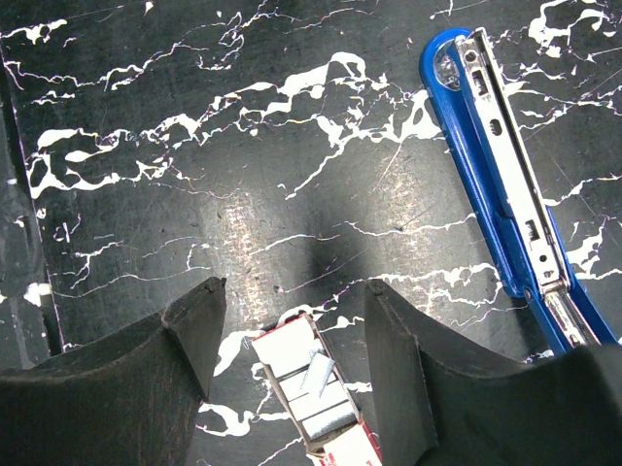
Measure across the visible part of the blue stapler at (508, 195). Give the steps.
Real size ≈ 3.5 cm
Edge pixels: (474, 210), (536, 184)
Size in pixels = √((536 − 474)² + (210 − 184)²) = 67 px
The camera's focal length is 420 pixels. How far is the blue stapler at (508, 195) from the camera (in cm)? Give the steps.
Distance from the camera = focal length × real size ÷ size in pixels = 420 × 3.5 ÷ 67 = 21.9 cm
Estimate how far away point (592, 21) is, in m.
0.230
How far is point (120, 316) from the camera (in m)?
0.260
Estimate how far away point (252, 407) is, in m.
0.257
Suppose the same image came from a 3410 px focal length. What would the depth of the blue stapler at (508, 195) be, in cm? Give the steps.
Distance from the camera = focal length × real size ÷ size in pixels = 3410 × 3.5 ÷ 67 = 178.1 cm
